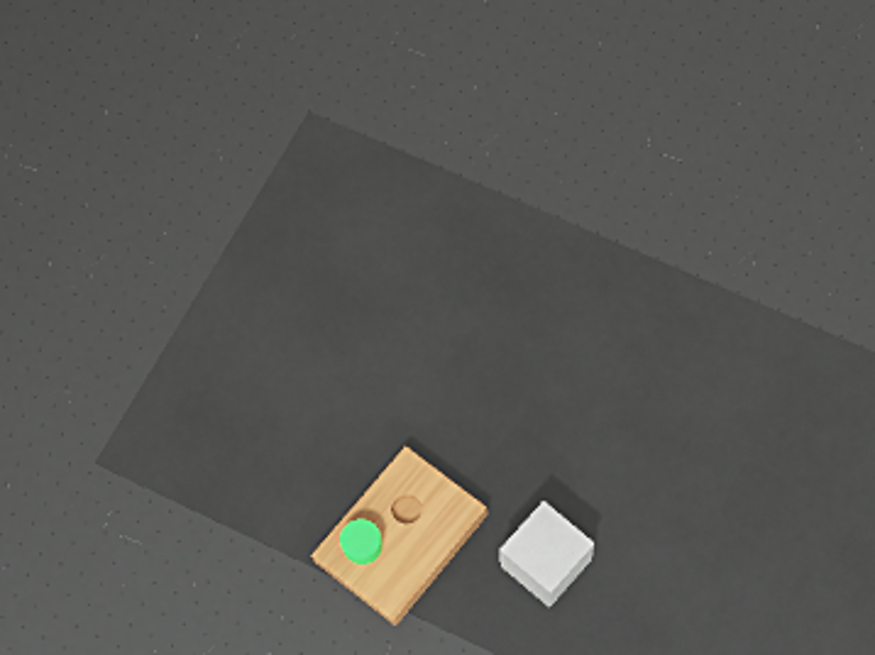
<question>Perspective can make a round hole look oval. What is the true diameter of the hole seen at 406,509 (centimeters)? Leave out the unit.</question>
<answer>1.7</answer>
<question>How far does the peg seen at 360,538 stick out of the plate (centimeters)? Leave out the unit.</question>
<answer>1.3</answer>
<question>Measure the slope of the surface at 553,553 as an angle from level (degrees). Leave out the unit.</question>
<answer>0</answer>
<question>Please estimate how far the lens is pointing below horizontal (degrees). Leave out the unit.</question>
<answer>66</answer>
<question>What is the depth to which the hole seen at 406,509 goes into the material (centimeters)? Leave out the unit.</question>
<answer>0.7</answer>
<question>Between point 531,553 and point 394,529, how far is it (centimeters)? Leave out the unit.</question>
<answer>8.0</answer>
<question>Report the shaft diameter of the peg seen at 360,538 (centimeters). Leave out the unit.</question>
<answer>2.2</answer>
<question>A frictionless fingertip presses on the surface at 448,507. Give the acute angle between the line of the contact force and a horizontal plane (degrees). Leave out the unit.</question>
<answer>90</answer>
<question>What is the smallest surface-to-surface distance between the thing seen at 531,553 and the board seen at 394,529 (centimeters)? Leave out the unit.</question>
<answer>2.4</answer>
